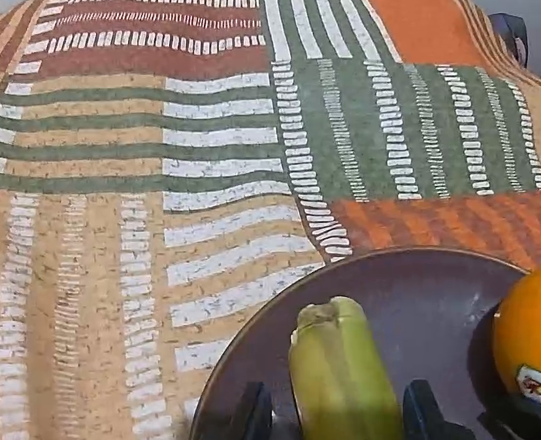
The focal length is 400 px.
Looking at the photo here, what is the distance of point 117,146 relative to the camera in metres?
0.230

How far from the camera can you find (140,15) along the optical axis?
0.292m

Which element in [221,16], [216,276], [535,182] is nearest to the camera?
[216,276]

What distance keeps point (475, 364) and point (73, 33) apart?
343mm

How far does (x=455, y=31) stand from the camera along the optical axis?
0.338m

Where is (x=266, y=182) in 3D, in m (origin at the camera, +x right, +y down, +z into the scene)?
(-0.003, -0.023, 0.238)

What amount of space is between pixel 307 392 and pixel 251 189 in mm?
139

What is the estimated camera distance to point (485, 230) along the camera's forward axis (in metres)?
0.202

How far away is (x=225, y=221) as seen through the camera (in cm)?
21.7

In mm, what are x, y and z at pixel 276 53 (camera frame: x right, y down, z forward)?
(0, -130, 294)

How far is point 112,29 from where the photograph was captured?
0.903 ft

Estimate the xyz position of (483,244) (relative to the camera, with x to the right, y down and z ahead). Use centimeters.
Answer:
(11.3, 1.0, 19.4)

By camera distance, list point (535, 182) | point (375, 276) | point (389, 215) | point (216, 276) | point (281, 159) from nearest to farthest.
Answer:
1. point (375, 276)
2. point (216, 276)
3. point (389, 215)
4. point (281, 159)
5. point (535, 182)

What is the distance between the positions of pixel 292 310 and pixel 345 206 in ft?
0.329

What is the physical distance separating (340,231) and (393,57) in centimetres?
17.7

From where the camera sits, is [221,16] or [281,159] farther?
[221,16]

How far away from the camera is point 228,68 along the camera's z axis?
0.286 meters

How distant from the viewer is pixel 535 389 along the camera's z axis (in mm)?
104

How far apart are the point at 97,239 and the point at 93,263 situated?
14mm

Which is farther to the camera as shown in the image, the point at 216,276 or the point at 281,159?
the point at 281,159

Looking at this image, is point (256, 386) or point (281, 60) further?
point (281, 60)

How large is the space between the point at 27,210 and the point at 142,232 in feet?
0.220

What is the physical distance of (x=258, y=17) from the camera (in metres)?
0.323
